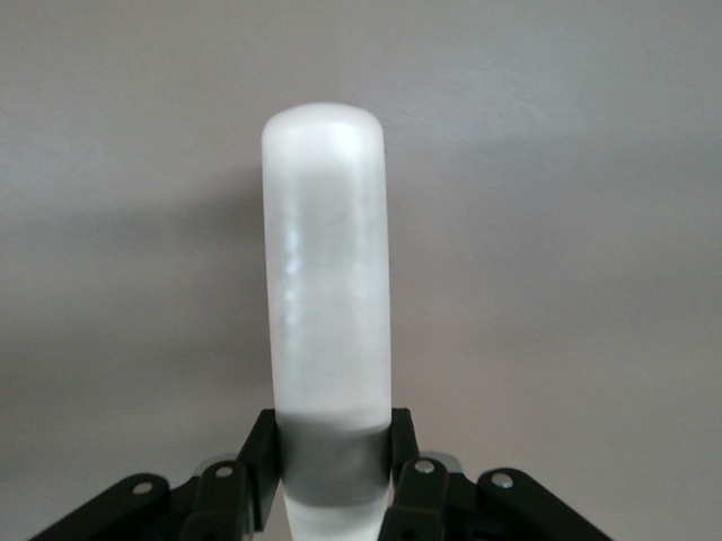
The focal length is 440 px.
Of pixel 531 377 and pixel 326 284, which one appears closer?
pixel 326 284

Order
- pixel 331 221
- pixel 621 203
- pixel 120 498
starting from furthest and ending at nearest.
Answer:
pixel 621 203, pixel 331 221, pixel 120 498

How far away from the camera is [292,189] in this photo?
0.133 meters

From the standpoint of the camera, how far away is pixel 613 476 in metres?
0.338

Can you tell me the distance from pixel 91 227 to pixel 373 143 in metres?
0.239

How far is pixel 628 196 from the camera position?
28.5 cm

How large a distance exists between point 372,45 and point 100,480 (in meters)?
0.374

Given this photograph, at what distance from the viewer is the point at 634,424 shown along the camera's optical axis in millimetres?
327

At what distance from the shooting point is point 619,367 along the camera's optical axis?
314 mm

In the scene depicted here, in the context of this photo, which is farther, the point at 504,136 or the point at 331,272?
the point at 504,136

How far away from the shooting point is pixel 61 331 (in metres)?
0.307

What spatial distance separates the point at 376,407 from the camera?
13.9 centimetres

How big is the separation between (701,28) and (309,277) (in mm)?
293

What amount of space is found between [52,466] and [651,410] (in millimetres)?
459

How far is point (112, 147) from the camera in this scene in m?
0.276

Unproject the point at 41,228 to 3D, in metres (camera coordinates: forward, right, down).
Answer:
(0.289, -0.215, -0.029)

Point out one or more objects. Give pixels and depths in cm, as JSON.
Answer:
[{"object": "brush handle", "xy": [327, 272], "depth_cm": 13.3}]

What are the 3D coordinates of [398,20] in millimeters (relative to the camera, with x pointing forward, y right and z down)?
(258, 21, -150)
